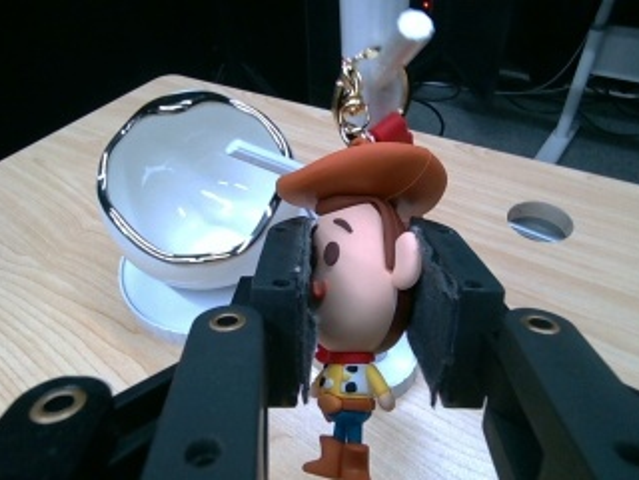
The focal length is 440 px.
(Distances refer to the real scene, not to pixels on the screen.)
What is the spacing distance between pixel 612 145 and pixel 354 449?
1.768 meters

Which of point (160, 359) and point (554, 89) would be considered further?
point (554, 89)

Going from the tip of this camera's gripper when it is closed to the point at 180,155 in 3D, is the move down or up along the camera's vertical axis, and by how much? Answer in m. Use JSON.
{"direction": "up", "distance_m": 0.068}

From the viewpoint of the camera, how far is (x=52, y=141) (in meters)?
0.531

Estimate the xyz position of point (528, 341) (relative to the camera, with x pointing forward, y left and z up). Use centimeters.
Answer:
(6.5, -3.2, -1.5)

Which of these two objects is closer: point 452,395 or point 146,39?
point 452,395

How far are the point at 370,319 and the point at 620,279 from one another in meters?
0.296

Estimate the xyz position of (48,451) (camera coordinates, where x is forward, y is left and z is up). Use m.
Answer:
(0.051, 0.032, -0.025)

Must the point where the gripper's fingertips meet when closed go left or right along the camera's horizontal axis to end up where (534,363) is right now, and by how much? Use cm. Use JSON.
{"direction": "right", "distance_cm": 2.1}

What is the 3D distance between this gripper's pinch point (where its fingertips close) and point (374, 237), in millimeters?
22

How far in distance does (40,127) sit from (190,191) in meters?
0.922

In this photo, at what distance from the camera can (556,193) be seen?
0.374 m

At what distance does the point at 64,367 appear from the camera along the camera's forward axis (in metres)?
0.294

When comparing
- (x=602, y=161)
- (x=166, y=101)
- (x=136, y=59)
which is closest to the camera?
(x=166, y=101)

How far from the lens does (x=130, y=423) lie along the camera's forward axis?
66mm

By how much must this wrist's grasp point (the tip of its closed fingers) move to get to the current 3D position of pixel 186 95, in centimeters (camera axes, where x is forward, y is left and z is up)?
(16.8, 9.6, 10.0)

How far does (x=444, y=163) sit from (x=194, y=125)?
9.48 inches

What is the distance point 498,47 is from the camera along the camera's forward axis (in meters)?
1.389

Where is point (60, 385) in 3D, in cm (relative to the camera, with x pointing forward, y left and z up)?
(6.1, 3.6, -2.0)

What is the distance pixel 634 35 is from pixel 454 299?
1573 millimetres

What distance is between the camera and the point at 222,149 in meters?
0.325

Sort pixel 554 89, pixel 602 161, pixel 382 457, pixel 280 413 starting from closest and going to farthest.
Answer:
pixel 382 457 < pixel 280 413 < pixel 602 161 < pixel 554 89

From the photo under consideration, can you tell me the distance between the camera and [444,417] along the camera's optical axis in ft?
0.801

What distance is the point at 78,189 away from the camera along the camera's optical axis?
44.9 cm

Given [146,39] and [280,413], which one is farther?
[146,39]

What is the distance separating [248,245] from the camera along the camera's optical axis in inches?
10.27

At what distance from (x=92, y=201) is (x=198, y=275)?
229mm
